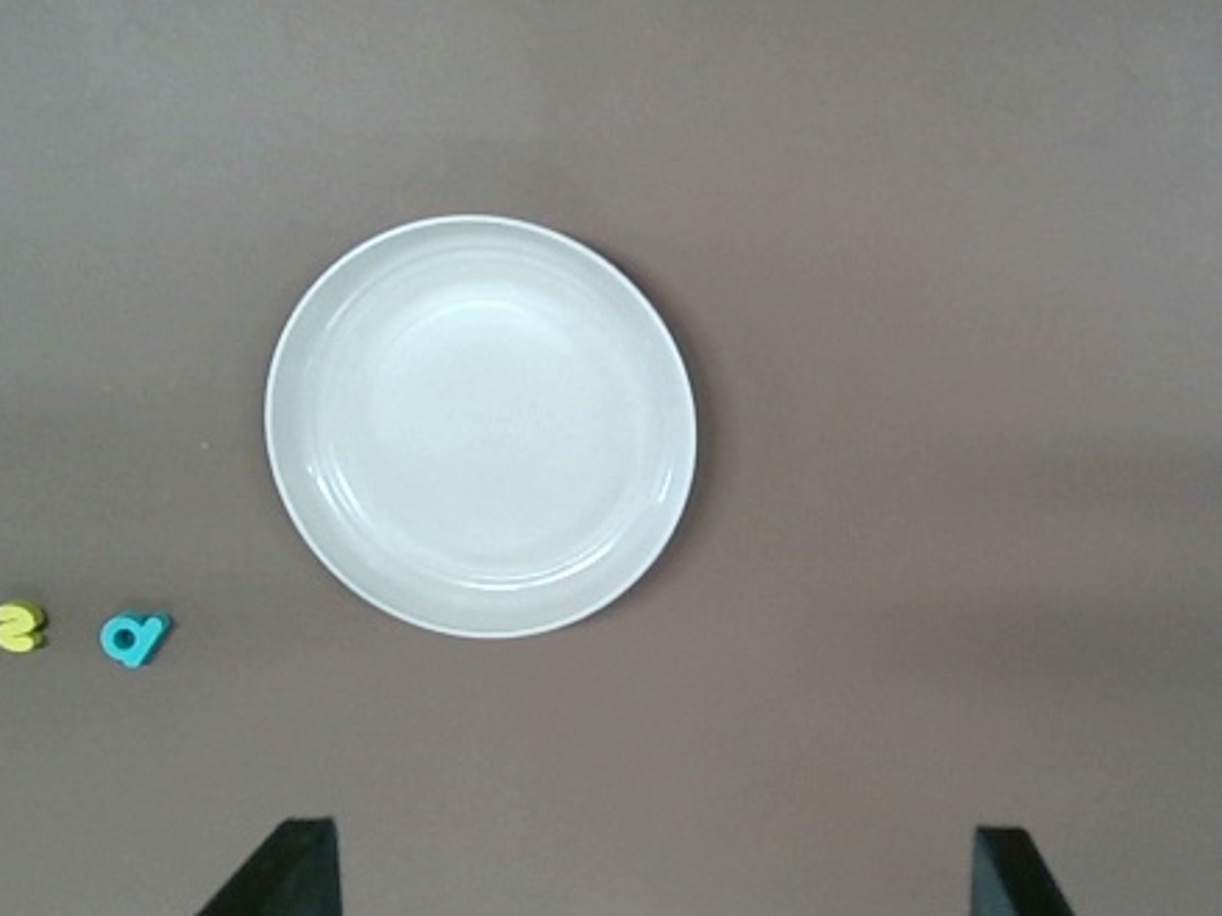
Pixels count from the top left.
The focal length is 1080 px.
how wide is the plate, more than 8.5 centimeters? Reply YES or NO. YES
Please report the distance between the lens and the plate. Its depth is about 51.1 centimeters.
